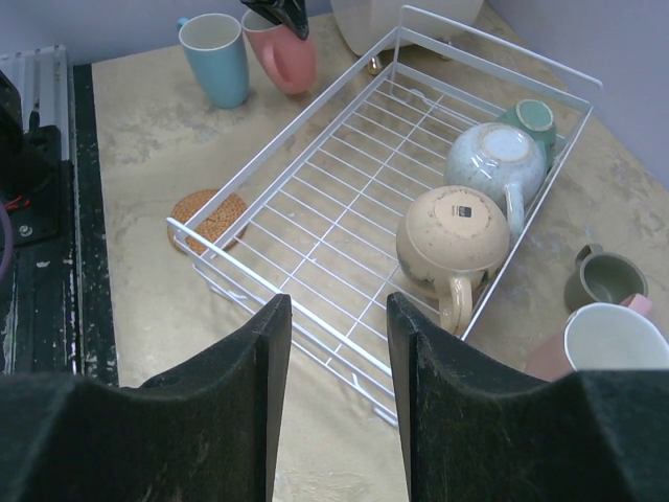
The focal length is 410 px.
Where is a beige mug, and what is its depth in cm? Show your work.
Pixel: (454, 234)
Edge pixels: (423, 293), (479, 192)
Apparent span = √((479 - 423)² + (293 - 192)²) = 115 px
Physical span ≈ 10.3 cm
Distance = focal length · physical span / apparent span = 410 · 10.3 / 115 = 36.7 cm
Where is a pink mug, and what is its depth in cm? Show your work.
Pixel: (286, 58)
Edge pixels: (259, 61), (298, 37)
Apparent span = √((298 - 259)² + (61 - 37)²) = 46 px
Physical span ≈ 5.9 cm
Distance = focal length · physical span / apparent span = 410 · 5.9 / 46 = 52.6 cm
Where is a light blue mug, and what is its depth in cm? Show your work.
Pixel: (210, 37)
Edge pixels: (190, 66), (246, 55)
Apparent span = √((246 - 190)² + (66 - 55)²) = 57 px
Physical span ≈ 7.5 cm
Distance = focal length · physical span / apparent span = 410 · 7.5 / 57 = 53.9 cm
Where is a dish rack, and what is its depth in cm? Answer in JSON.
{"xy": [328, 201], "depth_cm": 52.6}
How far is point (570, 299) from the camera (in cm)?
44.3
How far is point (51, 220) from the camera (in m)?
0.499
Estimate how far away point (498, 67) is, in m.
0.491
